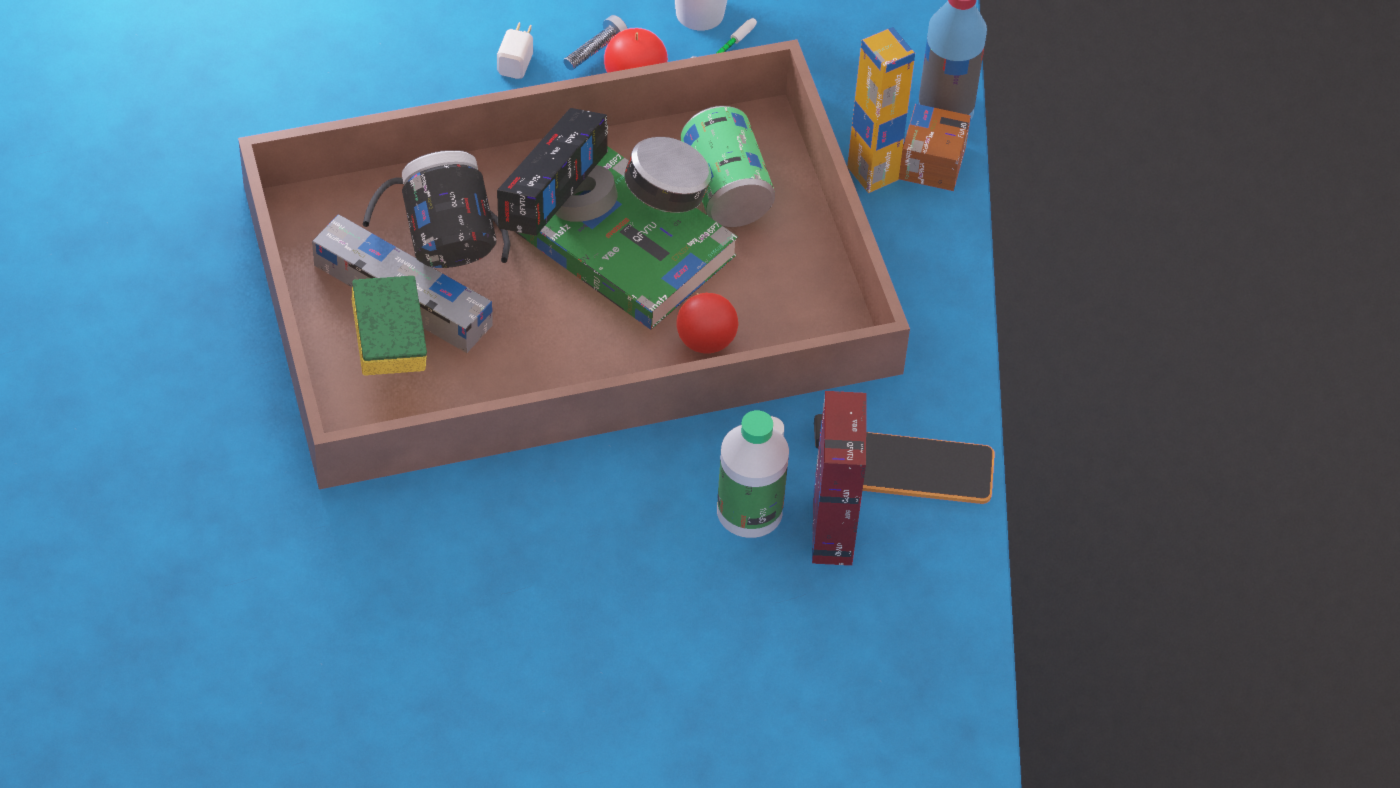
Q: depth from camera for the box at (x=880, y=109)
Use meters. Return JSON.
A: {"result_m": 3.35}
Q: What's the camera depth reading for the plug at (x=515, y=53) (meters)? Return JSON.
A: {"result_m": 3.51}
Q: How far from the camera would you say the can at (x=730, y=166) is (meters)? Return JSON.
A: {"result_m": 3.37}
Q: what is distance between the box at (x=880, y=109) and the can at (x=730, y=166)
Use meters. Return JSON.
A: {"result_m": 0.16}
Q: What is the depth value of point (x=923, y=222) (meters)? Return JSON.
A: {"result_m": 3.44}
